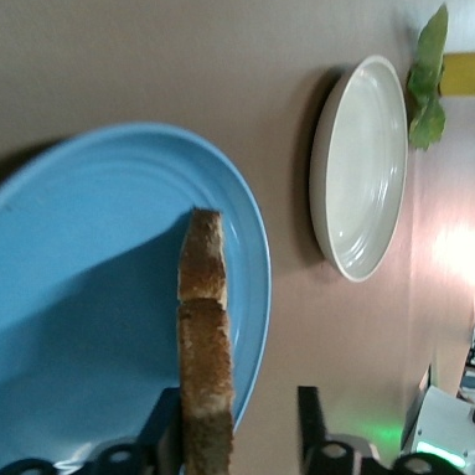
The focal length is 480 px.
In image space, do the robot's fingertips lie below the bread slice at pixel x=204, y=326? yes
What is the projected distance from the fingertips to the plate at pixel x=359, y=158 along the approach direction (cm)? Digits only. 30
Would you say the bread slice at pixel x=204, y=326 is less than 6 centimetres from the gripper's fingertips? yes
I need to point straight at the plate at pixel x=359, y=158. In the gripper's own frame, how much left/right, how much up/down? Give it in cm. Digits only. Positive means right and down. +9, -11
